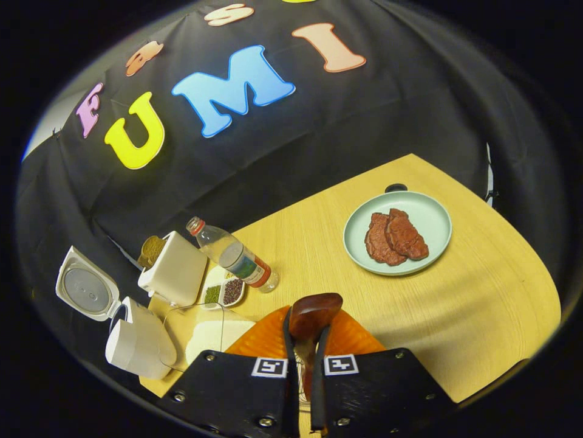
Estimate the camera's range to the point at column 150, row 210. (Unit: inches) ~26.6 in
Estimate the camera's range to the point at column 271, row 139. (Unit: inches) ~21.9 in
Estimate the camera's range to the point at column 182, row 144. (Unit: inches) ~21.5 in
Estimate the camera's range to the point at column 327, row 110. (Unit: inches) ~19.5 in
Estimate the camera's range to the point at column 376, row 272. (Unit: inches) ~10.2 in
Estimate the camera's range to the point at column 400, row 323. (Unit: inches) ~7.7 in
